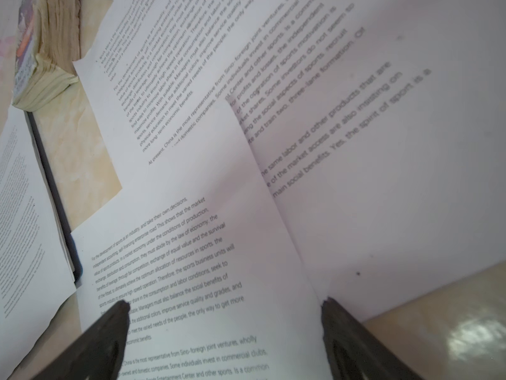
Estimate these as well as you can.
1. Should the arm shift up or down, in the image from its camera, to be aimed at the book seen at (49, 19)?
up
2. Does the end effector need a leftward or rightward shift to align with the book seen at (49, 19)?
left
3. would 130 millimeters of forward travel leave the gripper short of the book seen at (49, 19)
yep
